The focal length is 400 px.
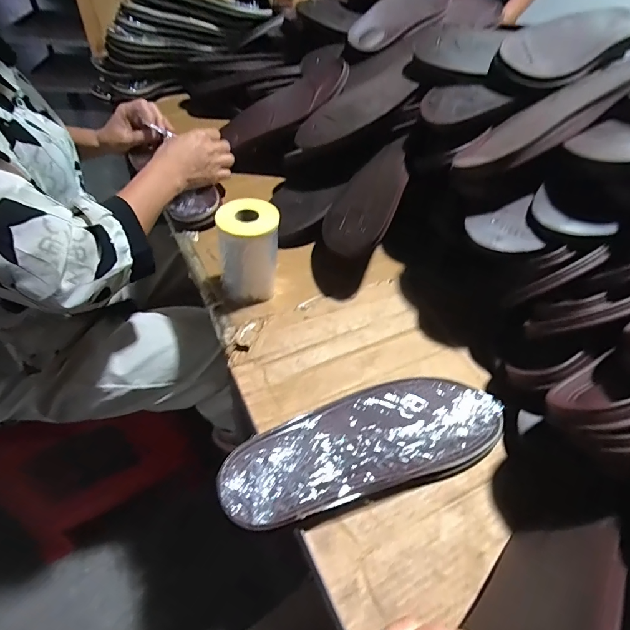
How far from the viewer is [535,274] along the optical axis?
407mm

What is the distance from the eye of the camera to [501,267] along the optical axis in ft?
1.503

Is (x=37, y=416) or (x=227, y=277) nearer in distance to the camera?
(x=227, y=277)

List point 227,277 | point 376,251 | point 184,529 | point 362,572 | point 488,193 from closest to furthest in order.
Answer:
point 362,572 → point 488,193 → point 227,277 → point 376,251 → point 184,529

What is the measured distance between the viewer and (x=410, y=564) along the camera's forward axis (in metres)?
0.324

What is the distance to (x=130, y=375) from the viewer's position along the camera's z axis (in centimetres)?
60.4

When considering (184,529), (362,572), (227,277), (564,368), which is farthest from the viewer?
(184,529)

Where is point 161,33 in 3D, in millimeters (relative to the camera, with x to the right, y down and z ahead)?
(-301, -551, 785)

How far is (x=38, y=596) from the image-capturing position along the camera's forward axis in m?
0.937

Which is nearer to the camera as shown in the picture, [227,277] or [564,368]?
[564,368]

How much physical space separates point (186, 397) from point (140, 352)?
0.106 metres

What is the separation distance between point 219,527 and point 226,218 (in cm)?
91.4

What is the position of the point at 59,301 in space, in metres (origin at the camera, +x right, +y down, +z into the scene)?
(-0.279, -0.015, 0.438)

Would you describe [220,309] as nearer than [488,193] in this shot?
No

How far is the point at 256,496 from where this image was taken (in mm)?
324

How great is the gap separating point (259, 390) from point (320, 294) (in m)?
0.149

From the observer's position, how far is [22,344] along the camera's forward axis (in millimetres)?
554

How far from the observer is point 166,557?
3.294 feet

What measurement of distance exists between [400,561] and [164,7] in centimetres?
97.5

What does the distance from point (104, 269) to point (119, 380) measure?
8.50 inches

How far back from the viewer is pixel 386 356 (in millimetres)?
470

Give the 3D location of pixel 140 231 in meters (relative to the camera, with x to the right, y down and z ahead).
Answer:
(-0.218, -0.104, 0.500)

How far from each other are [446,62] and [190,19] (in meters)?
0.569
